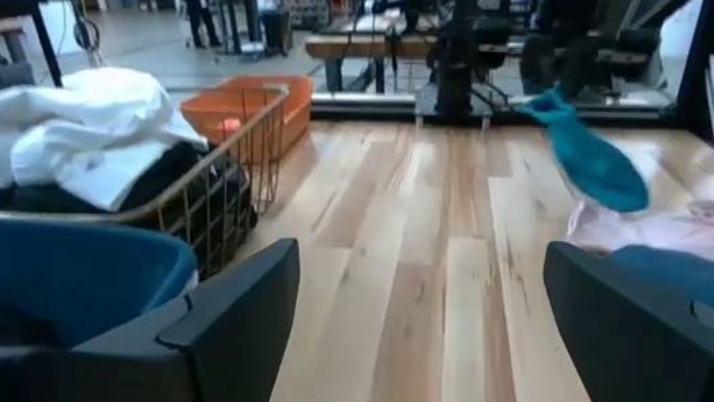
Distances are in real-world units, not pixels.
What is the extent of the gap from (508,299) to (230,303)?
312 mm

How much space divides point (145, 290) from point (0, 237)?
0.08 meters

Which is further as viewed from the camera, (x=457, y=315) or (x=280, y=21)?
(x=280, y=21)

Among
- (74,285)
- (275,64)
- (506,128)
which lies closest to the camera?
(74,285)

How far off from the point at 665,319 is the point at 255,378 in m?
0.07

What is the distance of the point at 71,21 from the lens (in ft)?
12.27

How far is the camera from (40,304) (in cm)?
21.5

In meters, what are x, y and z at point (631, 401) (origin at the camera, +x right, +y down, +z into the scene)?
(0.047, 0.035, 0.073)

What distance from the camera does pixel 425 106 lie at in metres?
0.76

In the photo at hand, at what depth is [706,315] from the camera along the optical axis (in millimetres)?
66

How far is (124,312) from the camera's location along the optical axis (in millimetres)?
201

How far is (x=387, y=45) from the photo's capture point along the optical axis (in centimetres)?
170.5

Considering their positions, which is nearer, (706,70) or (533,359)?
(533,359)

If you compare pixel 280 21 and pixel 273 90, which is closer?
pixel 273 90

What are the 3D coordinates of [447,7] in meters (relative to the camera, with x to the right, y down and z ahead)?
(0.141, -0.300, 0.669)

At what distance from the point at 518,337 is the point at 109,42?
5.11 m

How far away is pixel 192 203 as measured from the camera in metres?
0.33

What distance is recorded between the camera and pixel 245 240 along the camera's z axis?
44.3 cm

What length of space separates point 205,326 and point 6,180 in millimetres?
320

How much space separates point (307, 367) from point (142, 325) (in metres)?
0.25

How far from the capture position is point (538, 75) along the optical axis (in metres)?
0.46

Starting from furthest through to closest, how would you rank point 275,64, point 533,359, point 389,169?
1. point 275,64
2. point 389,169
3. point 533,359

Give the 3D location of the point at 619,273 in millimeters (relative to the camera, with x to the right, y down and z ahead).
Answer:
(51, 14, 83)
